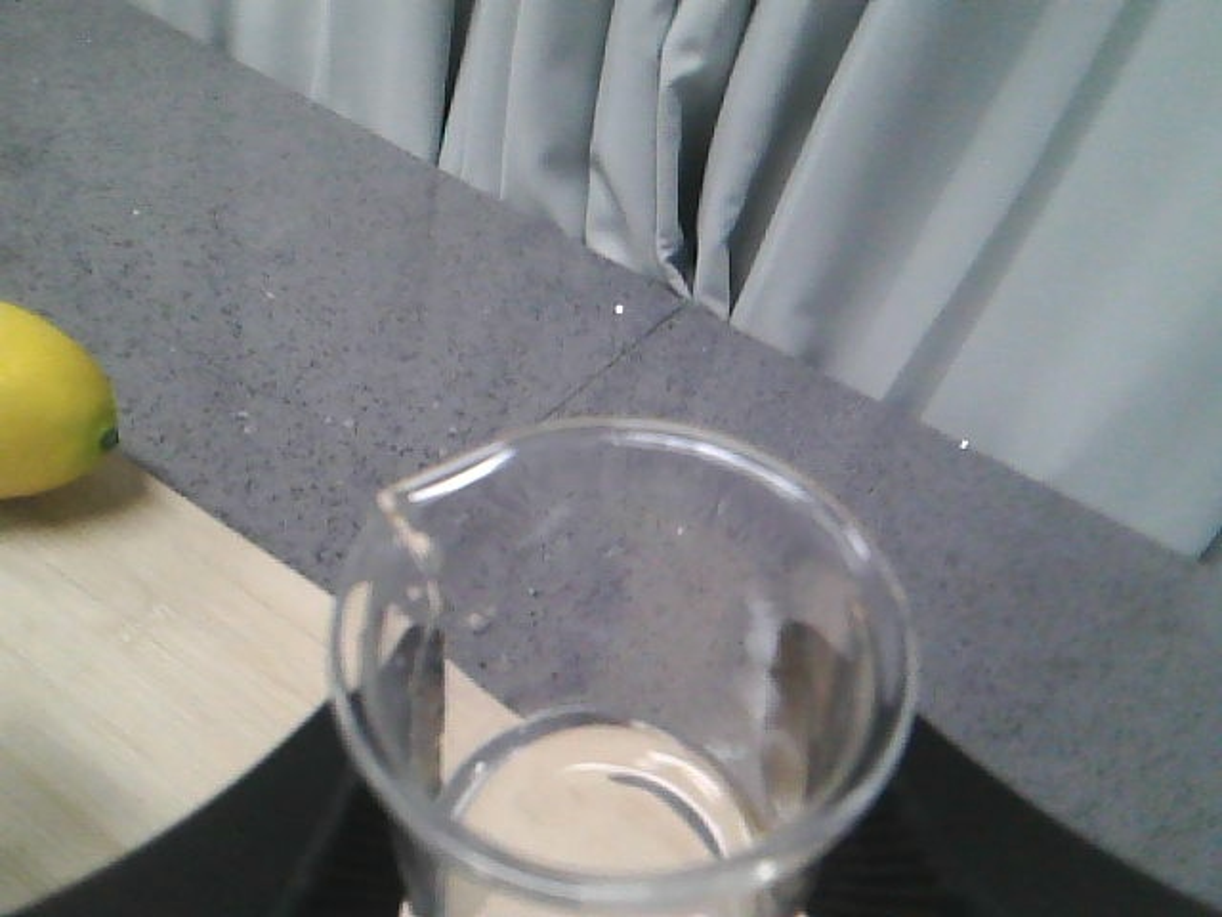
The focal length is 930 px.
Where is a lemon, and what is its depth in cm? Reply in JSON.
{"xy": [58, 400], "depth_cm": 28.6}
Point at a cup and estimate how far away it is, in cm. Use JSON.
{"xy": [625, 658], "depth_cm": 13.0}
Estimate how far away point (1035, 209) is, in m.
0.501
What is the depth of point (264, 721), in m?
0.280
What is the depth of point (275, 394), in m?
0.414
